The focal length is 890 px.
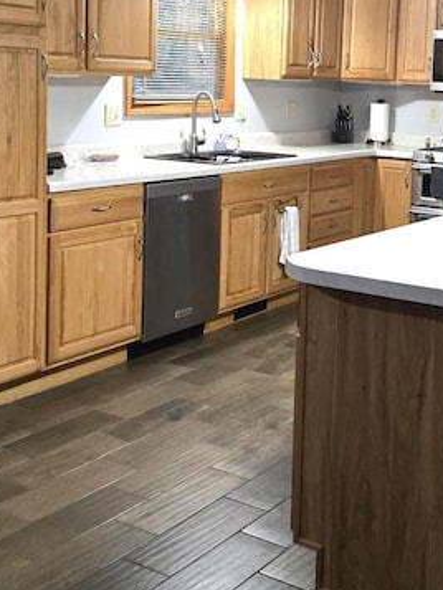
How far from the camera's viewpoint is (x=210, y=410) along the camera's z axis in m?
3.74

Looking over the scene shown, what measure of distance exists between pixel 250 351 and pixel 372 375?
229cm

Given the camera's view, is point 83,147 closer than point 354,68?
Yes

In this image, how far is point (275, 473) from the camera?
3.18 metres

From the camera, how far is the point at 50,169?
4207mm

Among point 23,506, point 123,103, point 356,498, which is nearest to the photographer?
point 356,498

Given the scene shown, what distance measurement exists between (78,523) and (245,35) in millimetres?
3637

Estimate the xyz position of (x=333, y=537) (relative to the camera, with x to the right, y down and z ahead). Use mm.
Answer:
(292, 617, 2405)

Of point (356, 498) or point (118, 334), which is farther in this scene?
point (118, 334)

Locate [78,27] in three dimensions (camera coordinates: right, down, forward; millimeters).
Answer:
(-651, -1215, 3965)

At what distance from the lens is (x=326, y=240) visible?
18.7 ft

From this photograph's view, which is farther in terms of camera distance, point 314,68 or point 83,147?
point 314,68

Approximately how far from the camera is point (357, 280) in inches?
83.7

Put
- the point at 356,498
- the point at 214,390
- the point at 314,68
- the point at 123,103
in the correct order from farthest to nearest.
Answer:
the point at 314,68 → the point at 123,103 → the point at 214,390 → the point at 356,498

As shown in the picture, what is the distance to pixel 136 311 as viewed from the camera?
14.0ft

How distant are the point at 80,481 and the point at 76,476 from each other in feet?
0.14

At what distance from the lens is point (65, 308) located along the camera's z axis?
12.8 ft

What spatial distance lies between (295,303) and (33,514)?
9.40ft

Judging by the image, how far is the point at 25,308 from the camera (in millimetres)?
3712

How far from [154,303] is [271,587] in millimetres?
2050

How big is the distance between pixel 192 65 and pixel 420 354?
11.7 ft

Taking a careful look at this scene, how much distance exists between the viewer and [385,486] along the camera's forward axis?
7.49 ft

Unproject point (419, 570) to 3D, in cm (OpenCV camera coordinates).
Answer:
(49, 67, 228)
